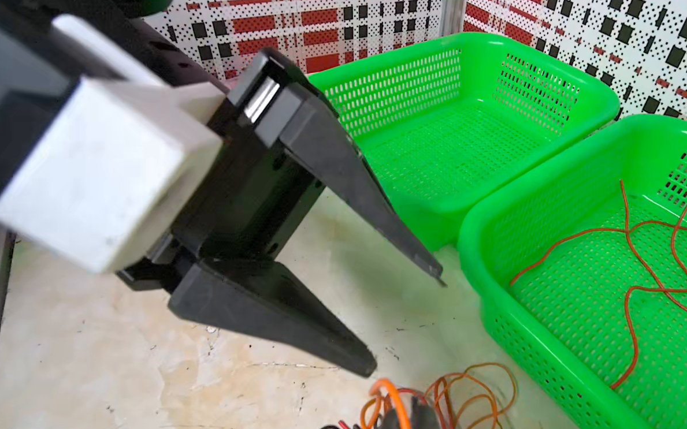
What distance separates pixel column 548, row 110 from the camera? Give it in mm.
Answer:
About 532 millimetres from the camera.
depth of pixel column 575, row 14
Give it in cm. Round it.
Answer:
57 centimetres.
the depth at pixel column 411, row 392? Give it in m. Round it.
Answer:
Close to 0.31 metres.
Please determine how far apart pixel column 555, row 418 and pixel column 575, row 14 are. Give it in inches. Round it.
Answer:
Around 22 inches, point to point.
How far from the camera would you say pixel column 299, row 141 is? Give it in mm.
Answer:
Its depth is about 146 millimetres.
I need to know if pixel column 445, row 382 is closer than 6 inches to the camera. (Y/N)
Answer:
N
